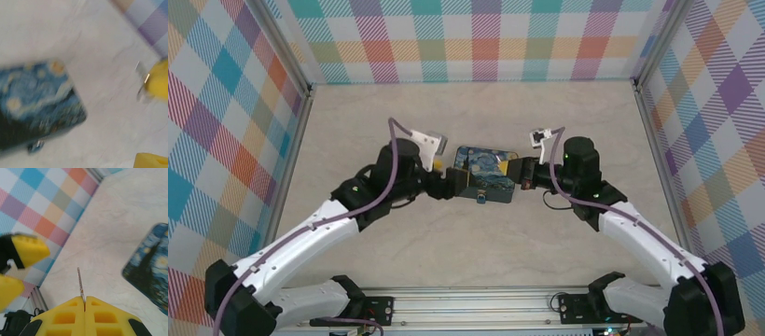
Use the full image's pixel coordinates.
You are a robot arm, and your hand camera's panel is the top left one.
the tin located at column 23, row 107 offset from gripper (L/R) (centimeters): left 5.6
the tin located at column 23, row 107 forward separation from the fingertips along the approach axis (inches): 6.8
